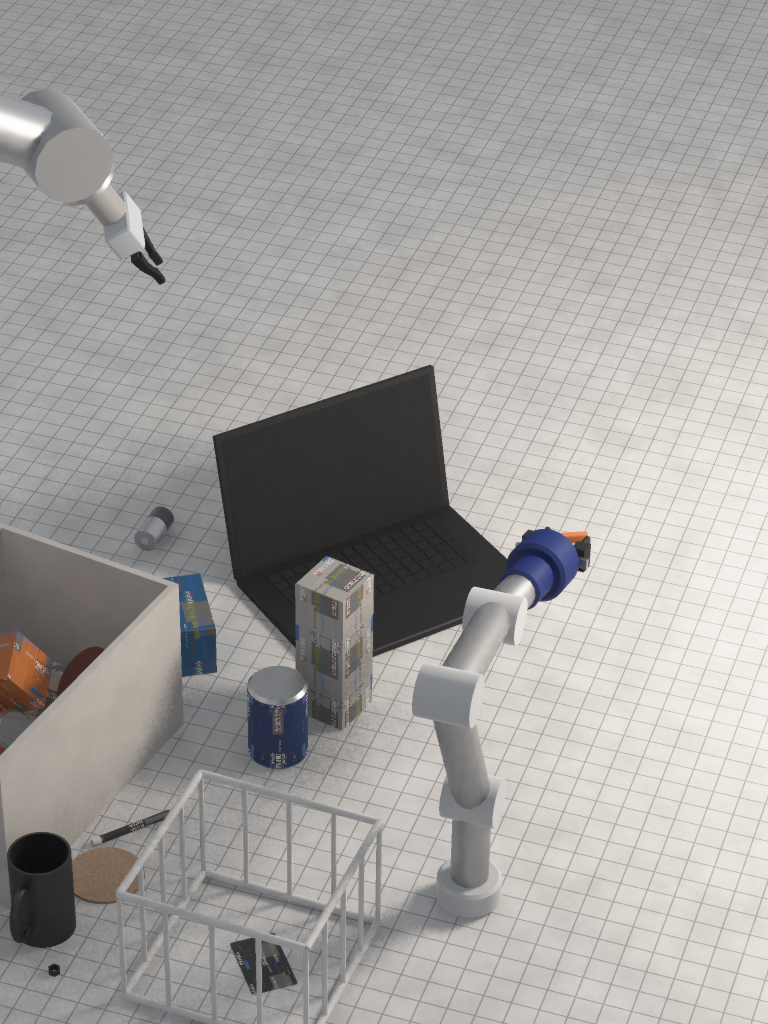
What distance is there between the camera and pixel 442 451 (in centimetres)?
385.1

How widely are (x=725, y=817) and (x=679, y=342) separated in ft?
3.502

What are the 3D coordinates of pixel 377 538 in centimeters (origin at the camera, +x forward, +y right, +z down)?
(381.5, -0.9, 3.6)

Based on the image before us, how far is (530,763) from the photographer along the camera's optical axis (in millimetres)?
3463

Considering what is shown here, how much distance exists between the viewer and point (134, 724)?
3.390 metres

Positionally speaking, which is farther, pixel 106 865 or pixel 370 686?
pixel 370 686

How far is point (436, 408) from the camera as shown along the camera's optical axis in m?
3.825

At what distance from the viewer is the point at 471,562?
377.6cm

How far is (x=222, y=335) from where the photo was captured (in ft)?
13.945

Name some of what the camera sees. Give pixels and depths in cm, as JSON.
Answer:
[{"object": "mug", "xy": [41, 890], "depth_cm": 314.1}, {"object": "coaster", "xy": [102, 874], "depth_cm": 328.7}]

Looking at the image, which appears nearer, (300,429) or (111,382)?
(300,429)

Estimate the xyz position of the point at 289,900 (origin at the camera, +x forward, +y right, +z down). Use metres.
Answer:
(3.257, -0.110, 0.451)

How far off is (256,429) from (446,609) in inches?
13.54

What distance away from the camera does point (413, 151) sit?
15.506 feet

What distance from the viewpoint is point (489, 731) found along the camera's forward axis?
3511mm

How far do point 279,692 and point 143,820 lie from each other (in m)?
0.224

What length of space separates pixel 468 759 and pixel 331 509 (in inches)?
31.90

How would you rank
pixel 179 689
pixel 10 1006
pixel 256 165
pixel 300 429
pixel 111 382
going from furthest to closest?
pixel 256 165, pixel 111 382, pixel 300 429, pixel 179 689, pixel 10 1006
